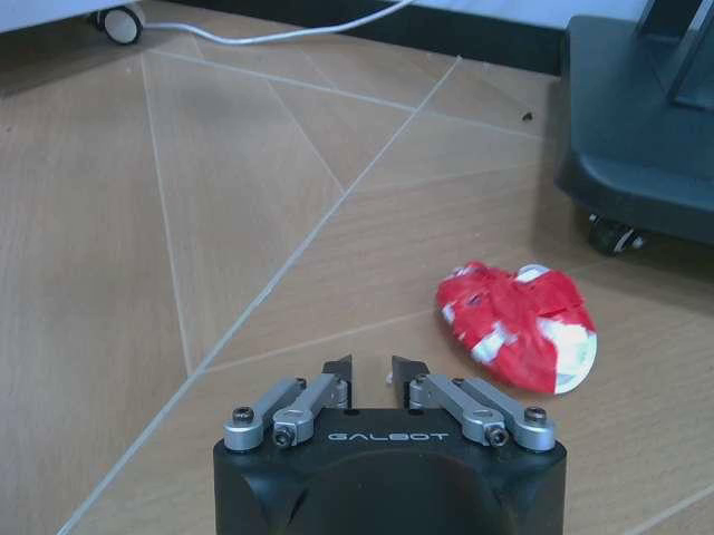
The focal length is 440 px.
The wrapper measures 7.7 centimeters across.
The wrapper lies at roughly 22.5 centimeters from the camera.
